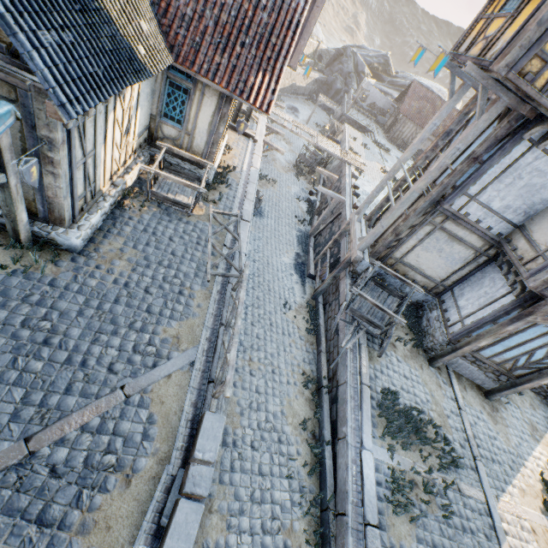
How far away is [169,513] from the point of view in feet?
14.3

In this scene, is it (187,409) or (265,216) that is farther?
(265,216)

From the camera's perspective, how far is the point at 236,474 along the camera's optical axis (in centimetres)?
618

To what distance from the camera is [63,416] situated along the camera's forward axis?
4.62m

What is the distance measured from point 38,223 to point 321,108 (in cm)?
4629

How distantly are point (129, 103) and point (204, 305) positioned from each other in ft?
18.5

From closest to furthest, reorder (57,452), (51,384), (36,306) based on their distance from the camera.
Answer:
(57,452) → (51,384) → (36,306)

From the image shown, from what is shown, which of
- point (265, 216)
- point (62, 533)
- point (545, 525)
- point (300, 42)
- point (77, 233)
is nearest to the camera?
point (62, 533)

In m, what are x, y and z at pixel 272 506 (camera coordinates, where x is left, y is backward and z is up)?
(0.03, -6.03, -5.12)

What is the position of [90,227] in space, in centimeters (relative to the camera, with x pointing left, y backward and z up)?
(455, -679, 116)

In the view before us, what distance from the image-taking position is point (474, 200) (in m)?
8.40

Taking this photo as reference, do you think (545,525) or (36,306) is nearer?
(36,306)

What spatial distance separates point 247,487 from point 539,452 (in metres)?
10.6

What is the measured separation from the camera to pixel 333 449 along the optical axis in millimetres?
7258

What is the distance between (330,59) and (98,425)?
55.7 m

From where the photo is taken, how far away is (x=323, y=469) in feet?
22.8

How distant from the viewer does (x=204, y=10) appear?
783 centimetres

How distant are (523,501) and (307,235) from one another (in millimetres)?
14496

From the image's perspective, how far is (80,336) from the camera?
18.0 feet

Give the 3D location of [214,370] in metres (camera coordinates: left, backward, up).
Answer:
(1.33, -6.12, -2.15)

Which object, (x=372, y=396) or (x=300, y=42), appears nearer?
(x=372, y=396)

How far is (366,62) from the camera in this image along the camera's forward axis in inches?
1790

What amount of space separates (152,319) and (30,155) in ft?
12.8
